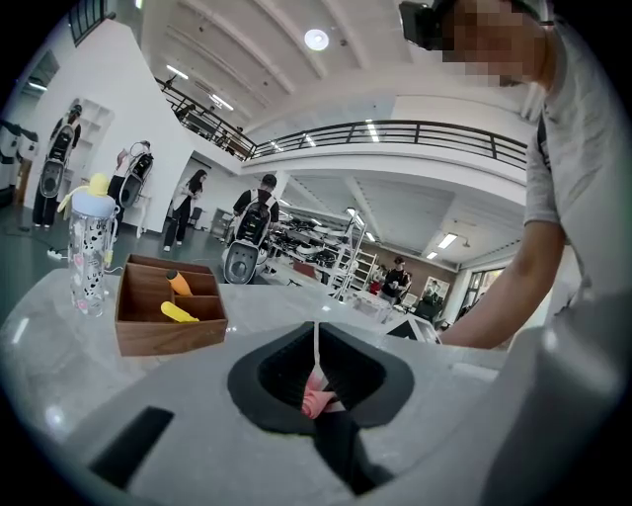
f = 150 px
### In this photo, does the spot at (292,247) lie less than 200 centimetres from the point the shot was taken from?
no

